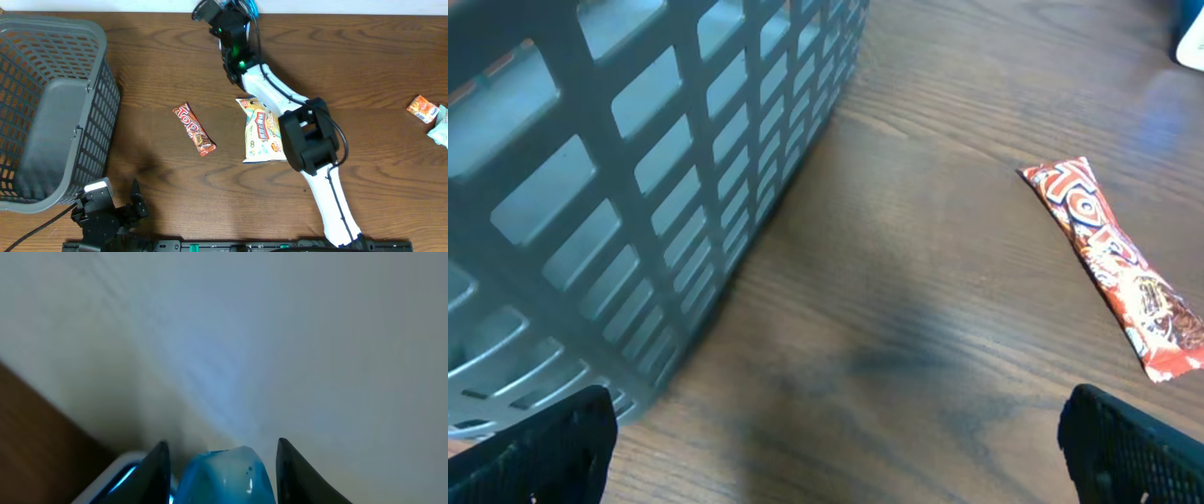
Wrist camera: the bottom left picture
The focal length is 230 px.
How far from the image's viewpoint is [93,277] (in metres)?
0.17

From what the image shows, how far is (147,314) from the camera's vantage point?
0.18m

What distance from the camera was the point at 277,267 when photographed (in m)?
0.16

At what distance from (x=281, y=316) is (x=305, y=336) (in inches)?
0.91

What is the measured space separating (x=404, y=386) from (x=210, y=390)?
154 millimetres

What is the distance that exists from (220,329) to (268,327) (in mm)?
37

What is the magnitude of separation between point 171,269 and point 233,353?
76 mm

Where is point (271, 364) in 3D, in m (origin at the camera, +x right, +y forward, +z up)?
(0.037, 0.186, 0.011)

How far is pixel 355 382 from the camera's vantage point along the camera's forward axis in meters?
0.18

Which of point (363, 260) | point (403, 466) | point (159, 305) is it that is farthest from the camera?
point (403, 466)

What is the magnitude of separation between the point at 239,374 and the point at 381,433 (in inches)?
5.22

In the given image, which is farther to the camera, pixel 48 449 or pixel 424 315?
pixel 48 449

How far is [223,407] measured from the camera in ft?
0.69

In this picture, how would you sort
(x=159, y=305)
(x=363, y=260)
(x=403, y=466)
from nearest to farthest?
(x=363, y=260), (x=159, y=305), (x=403, y=466)

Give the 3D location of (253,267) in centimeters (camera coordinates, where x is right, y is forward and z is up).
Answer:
(2.0, 15.7, 7.5)

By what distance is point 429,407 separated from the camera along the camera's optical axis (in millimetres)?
187

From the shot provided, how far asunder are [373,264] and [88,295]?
0.666 feet

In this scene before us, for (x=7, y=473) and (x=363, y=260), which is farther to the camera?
(x=7, y=473)

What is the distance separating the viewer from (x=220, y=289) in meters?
0.17

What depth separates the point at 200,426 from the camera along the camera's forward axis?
223 mm

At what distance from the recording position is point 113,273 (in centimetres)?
16.9

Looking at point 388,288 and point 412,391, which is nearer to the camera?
point 388,288

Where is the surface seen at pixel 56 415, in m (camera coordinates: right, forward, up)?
(-0.173, 0.235, -0.039)
